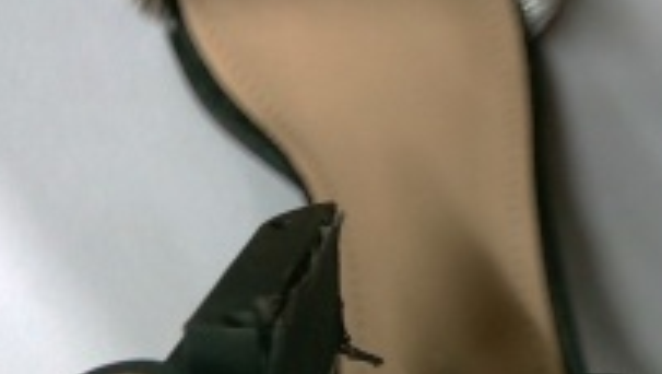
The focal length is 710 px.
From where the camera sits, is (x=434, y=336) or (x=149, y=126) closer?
(x=434, y=336)

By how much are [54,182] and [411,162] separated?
3.67 inches

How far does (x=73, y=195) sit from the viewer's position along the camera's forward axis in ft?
0.624

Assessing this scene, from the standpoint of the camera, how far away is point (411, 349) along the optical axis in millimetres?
137

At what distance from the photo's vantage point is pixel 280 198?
182 millimetres

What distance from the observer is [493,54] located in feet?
0.521

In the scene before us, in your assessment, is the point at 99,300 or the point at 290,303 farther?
the point at 99,300

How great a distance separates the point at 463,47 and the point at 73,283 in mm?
111

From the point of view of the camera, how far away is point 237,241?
182 mm

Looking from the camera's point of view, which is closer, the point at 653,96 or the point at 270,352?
the point at 270,352

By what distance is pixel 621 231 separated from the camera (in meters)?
0.167

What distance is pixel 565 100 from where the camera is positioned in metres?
0.174

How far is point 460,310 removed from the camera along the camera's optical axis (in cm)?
13.7

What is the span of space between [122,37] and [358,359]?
109 millimetres

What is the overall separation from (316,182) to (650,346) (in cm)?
9.0

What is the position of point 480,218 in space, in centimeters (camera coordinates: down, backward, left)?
(0.6, -14.4, -3.1)

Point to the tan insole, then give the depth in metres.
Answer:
[440,211], 0.147 metres

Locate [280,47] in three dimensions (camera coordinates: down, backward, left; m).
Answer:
(-0.032, -0.169, 0.011)
